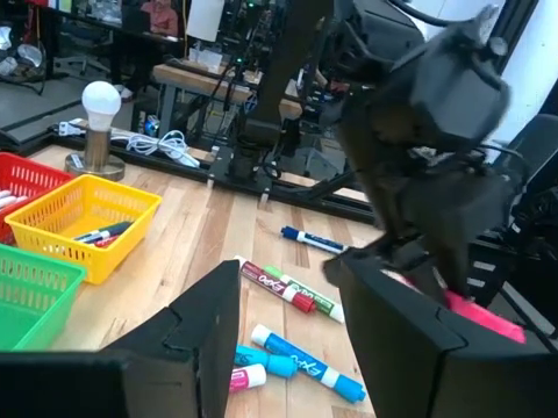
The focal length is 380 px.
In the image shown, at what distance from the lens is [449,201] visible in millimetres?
266

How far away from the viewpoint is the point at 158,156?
74.2 centimetres

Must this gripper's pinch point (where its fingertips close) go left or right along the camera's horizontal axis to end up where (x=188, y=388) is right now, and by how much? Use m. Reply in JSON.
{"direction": "left", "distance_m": 0.017}

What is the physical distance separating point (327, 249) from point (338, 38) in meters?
0.365

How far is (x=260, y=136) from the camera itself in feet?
2.267

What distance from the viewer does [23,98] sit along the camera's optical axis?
11.208 feet

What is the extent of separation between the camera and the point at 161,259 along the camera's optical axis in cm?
47.0

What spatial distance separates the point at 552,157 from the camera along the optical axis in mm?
1861

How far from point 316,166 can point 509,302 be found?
6.234ft

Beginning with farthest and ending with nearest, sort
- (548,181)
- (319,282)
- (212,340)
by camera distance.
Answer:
(548,181) > (319,282) > (212,340)

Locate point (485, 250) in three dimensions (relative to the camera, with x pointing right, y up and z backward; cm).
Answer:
(42.1, -8.5, -78.8)

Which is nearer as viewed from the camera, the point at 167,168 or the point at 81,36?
the point at 167,168

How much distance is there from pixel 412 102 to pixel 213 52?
6.928ft

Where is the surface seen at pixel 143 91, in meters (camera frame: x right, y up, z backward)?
(-1.423, 1.237, -3.878)

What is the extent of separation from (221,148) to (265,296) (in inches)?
17.80

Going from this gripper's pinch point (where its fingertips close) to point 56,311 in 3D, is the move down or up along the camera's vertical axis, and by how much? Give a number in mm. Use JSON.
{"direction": "down", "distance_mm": 63}

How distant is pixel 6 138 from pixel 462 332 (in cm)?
69.5

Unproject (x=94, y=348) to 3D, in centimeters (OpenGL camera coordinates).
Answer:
(-16.5, -12.5, -32.5)

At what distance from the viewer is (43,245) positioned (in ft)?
1.194

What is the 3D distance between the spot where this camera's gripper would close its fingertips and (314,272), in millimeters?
442

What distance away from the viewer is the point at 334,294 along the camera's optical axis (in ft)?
1.671

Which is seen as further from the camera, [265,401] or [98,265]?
[98,265]

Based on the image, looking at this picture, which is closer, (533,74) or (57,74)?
(533,74)

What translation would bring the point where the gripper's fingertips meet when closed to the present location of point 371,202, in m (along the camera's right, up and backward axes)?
(0.071, 0.025, -0.206)

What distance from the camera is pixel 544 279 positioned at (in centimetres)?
246.8

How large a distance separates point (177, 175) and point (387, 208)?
0.504 meters

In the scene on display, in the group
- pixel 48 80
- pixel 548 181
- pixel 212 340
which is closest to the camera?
pixel 212 340
